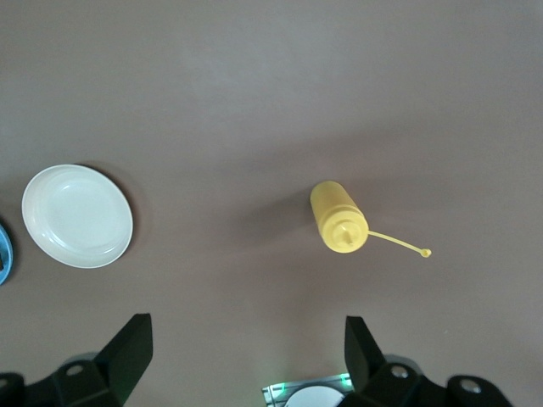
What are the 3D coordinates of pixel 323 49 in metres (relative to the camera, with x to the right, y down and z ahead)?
(0.080, -0.248, 0.521)

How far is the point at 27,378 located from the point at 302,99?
33.28 inches

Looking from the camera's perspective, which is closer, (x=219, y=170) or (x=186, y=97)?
(x=186, y=97)

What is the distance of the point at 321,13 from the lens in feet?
1.660

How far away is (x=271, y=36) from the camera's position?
1.695 feet

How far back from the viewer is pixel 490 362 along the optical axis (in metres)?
0.699

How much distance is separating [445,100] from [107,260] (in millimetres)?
668

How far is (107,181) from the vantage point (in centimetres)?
57.8

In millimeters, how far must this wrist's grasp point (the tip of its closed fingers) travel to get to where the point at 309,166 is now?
441

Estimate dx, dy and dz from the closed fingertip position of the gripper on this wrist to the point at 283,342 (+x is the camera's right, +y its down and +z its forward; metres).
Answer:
(0.032, 0.232, 0.528)

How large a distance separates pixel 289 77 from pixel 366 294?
1.429 ft

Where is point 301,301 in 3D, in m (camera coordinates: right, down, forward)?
(0.056, 0.195, 0.661)

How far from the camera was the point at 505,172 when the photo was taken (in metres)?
0.577

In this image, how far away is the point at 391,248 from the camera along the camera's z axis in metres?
0.624

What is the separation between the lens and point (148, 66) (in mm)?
533

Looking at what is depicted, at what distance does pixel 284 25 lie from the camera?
512 millimetres

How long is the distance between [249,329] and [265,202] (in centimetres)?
28.0

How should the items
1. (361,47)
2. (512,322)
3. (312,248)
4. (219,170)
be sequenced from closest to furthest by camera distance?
(361,47) < (219,170) < (312,248) < (512,322)

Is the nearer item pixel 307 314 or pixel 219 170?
pixel 219 170

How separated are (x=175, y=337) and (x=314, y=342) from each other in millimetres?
294

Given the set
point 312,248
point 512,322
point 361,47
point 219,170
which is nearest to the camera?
point 361,47

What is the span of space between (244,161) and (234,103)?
0.328 ft

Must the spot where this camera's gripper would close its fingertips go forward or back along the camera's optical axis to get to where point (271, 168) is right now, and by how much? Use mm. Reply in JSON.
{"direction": "forward", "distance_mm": 417}

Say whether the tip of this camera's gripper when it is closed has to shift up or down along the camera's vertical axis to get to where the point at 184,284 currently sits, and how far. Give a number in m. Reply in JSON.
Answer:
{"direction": "down", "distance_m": 0.099}

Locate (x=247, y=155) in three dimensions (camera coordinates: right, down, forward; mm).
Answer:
(-46, -86, 575)

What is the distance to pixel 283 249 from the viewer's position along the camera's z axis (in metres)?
0.628

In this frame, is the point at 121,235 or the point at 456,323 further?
the point at 456,323
